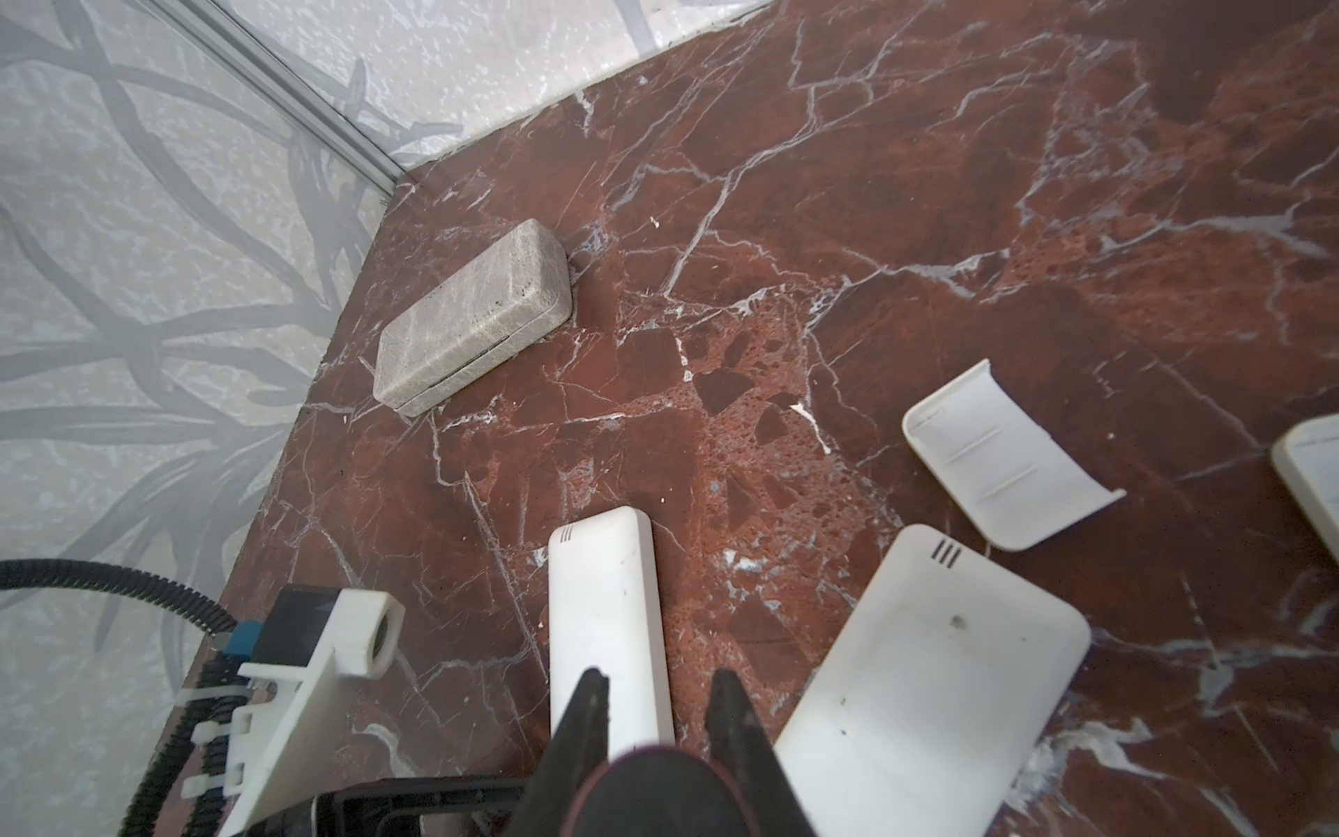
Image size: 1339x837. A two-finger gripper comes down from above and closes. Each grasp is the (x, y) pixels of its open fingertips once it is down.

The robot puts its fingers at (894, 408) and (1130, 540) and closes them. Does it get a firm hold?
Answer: Yes

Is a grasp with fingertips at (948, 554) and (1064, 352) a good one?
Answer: No

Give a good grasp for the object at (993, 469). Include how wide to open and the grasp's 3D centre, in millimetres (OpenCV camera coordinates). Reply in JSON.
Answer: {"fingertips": [[905, 375], [1096, 588]], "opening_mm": 86, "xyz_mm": [117, 14, 165]}

